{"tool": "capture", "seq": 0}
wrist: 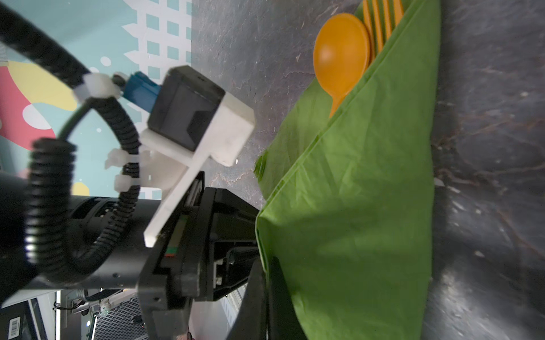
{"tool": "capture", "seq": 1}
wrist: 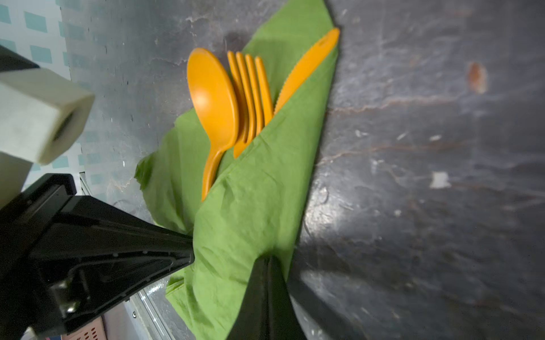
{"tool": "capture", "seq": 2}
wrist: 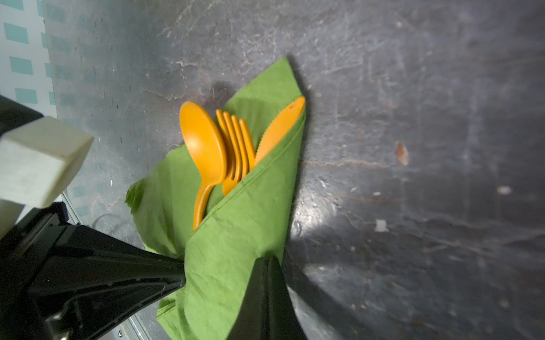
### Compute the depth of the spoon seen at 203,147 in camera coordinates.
about 103 mm

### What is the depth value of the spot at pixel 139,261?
about 132 mm

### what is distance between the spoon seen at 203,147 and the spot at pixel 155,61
about 93 mm

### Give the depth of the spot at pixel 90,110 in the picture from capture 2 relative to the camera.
about 268 mm

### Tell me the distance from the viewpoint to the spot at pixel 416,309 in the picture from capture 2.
about 65 mm

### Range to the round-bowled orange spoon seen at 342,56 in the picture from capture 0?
about 122 mm

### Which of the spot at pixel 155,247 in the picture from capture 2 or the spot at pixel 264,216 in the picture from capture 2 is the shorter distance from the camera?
the spot at pixel 264,216 in the picture from capture 2

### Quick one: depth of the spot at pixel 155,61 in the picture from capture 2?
about 146 mm

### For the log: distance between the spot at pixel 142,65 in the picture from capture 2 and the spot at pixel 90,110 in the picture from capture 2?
about 183 mm

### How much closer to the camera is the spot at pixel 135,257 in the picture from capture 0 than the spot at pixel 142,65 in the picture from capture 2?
44 mm

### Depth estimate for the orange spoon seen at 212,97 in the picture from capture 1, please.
about 93 mm

